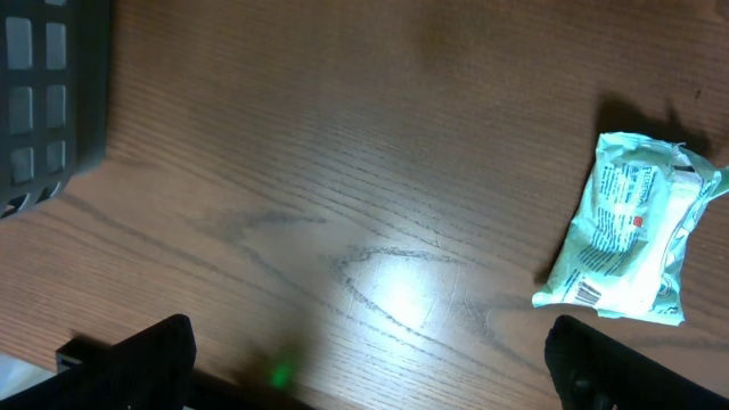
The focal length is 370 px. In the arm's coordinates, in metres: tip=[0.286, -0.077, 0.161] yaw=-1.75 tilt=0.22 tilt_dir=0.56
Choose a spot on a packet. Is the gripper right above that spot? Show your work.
Packet: at (654, 182)
Spot straight below the gripper: (403, 182)
Gap right in the picture ≈ 0.138 m
Gap up in the picture ≈ 0.016 m
Picture right, in the arm's axes = (cos(yaw), sin(yaw)) = (cos(-1.75), sin(-1.75)) = (-0.178, -0.984)
Picture up, in the arm's axes = (-sin(yaw), cos(yaw)) = (0.984, -0.178)
Move = gap right × picture right + gap up × picture up = 0.138 × (-0.178, -0.984) + 0.016 × (0.984, -0.178) = (-0.009, -0.139) m
New position = tip + move = (0.286, -0.077) + (-0.009, -0.139) = (0.277, -0.216) m
Length of the move = √((-0.009)² + (-0.139)²) = 0.139 m
Lined up (within 0.02 m)? 0.139 ≥ 0.02, so no
